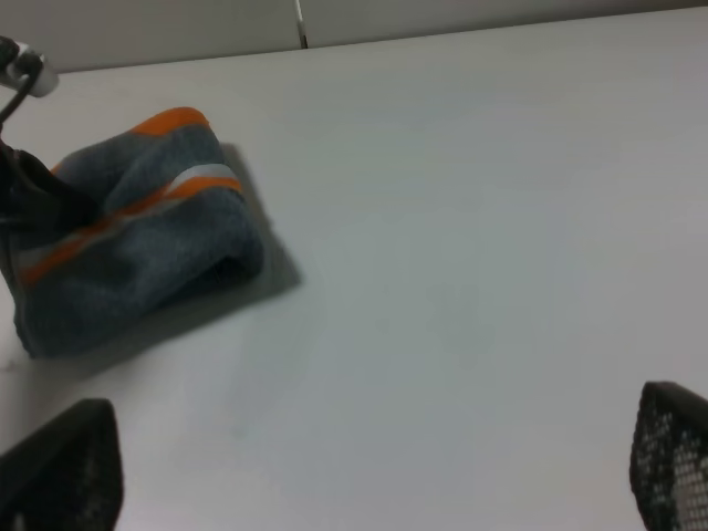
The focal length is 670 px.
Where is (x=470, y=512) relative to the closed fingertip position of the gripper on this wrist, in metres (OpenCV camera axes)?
(0.059, 0.102, 0.243)

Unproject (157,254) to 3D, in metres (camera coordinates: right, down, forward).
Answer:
(-0.134, -0.008, 0.454)

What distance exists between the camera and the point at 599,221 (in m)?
0.488

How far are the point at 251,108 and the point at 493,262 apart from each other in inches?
11.33

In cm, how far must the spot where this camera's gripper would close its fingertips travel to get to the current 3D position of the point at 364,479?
27.7

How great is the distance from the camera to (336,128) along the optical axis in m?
0.594

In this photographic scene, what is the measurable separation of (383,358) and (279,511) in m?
0.112

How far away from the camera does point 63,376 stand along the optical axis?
0.447 meters

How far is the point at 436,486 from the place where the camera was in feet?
1.230

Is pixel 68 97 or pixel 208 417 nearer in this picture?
pixel 208 417

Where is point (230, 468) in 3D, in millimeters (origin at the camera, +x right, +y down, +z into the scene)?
(-73, 117, 394)

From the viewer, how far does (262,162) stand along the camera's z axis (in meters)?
0.574

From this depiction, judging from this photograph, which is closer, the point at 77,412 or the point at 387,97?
the point at 77,412

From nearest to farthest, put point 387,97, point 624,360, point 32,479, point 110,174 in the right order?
point 32,479
point 624,360
point 110,174
point 387,97

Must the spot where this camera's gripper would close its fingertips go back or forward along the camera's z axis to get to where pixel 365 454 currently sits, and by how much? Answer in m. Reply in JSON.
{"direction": "forward", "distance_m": 0.271}

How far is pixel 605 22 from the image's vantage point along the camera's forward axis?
65.4cm

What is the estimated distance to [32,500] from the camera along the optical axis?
9.4cm

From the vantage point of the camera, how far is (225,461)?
1.301 ft

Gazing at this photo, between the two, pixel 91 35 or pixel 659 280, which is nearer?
pixel 659 280

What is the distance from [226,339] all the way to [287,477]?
0.109 m

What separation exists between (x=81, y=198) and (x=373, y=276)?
0.219 m

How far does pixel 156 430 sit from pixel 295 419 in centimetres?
8.6

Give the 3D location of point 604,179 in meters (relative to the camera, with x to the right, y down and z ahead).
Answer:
(0.188, -0.066, 0.515)

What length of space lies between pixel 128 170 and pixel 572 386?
35.7 centimetres

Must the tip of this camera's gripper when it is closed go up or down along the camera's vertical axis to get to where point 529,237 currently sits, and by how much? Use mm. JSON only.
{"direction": "up", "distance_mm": 51}

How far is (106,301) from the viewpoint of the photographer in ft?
1.446

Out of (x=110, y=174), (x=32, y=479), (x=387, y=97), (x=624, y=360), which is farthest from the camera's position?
(x=387, y=97)
